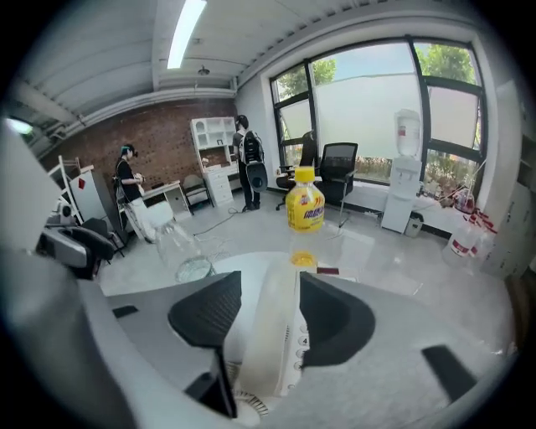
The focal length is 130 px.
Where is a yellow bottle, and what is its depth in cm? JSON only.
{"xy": [304, 201], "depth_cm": 18.5}
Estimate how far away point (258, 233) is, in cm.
164.3
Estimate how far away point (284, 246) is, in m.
1.356
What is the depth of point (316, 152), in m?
2.171
